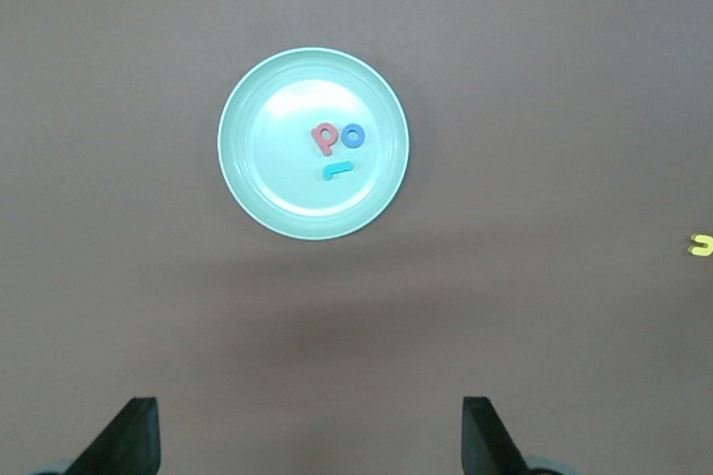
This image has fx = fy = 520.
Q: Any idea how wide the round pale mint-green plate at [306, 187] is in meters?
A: 0.198
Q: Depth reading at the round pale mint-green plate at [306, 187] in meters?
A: 0.555
